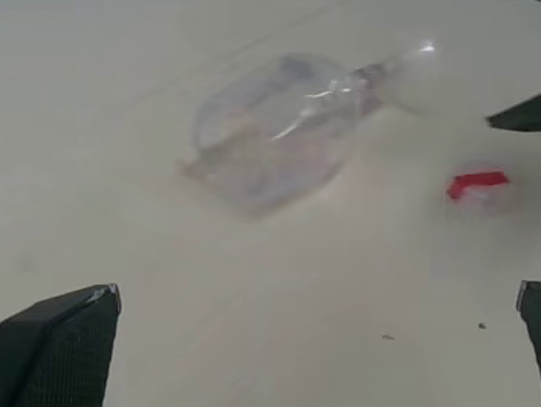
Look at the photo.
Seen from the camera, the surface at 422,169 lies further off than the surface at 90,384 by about 11.2 inches.
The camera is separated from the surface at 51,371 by 2.9 inches.
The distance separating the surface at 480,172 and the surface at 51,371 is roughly 13.3 inches.
